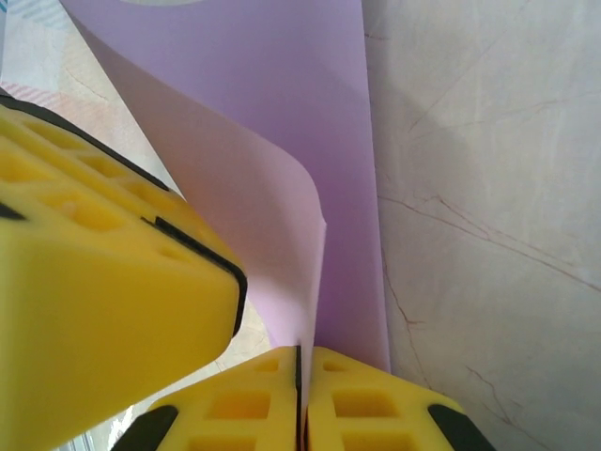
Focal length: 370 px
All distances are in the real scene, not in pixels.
The distance of point (463, 250) from point (423, 127) is about 2.6 centimeters.
The depth of point (38, 67) is 30.1 centimeters.
The camera is separated from point (463, 250) by 7.1 centimeters.
Compared with point (540, 420), point (340, 90) is farther from the lens by 2.6 centimeters.
Point (423, 127) sits 7.6 centimeters from the camera.
distance from point (356, 323) to point (540, 420) is roughly 3.8 centimeters
Seen from the camera, point (356, 323) lies at a depth of 8.7 centimeters.
From the viewpoint of this photo, point (411, 395) is 6.6 centimeters away.
